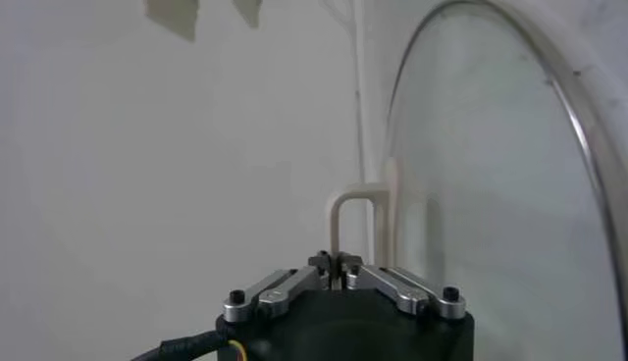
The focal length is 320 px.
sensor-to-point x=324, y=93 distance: 552 millimeters
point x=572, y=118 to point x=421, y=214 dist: 162 millimeters
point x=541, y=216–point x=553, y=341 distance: 46 millimeters
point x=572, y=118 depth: 102 millimeters
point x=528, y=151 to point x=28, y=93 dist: 742 millimeters
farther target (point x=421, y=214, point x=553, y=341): point x=421, y=214
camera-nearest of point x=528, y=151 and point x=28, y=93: point x=528, y=151
